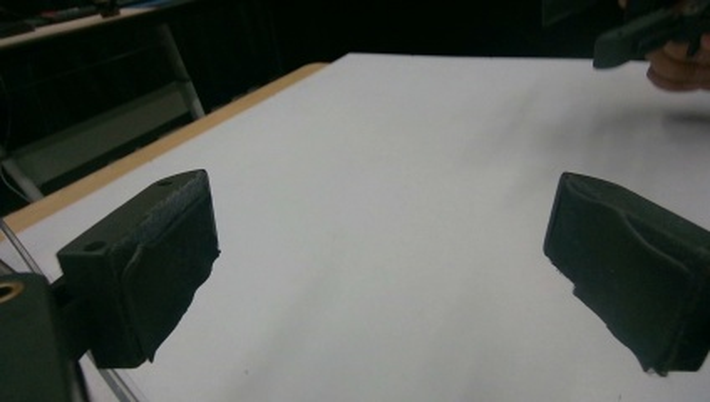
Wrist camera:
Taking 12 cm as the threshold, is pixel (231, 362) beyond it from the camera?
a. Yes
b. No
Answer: a
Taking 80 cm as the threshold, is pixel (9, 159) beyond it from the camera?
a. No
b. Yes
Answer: b
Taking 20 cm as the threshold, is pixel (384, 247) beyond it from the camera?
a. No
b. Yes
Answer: b
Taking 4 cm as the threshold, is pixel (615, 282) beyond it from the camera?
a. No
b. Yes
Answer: b
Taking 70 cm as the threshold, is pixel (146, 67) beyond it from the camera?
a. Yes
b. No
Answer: a
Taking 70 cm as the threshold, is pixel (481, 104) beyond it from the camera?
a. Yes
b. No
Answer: b
